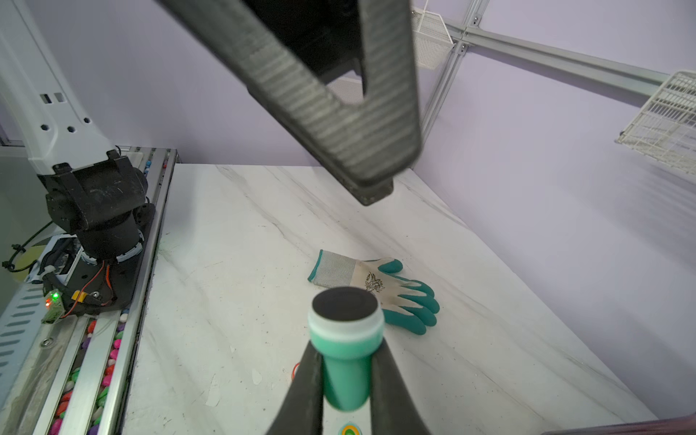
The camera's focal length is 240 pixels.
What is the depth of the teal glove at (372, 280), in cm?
40.3
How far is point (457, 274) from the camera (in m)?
0.520
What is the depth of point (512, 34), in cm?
57.8
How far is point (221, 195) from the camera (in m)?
0.527
